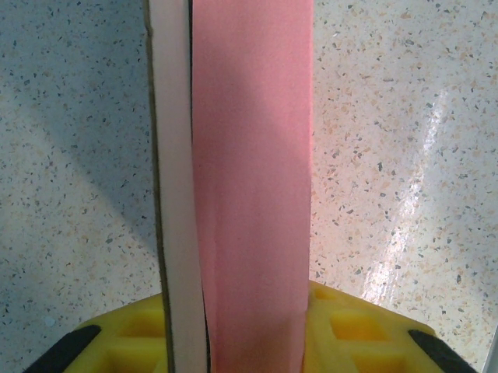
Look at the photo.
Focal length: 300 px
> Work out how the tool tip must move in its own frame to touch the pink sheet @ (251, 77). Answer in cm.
Left by 0.1 centimeters, then up by 6.4 centimeters, then forward by 0.3 centimeters.
